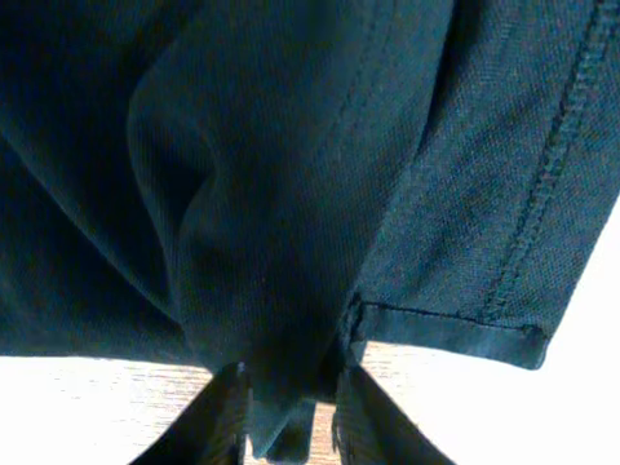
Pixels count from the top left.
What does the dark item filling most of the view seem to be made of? It seems to be made of woven fabric, possibly denim.
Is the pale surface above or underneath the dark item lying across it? underneath
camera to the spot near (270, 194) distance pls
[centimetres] 9.1 cm
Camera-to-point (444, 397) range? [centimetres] 12.7 cm
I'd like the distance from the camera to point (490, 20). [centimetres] 8.6 cm
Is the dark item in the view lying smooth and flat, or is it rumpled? rumpled with folds
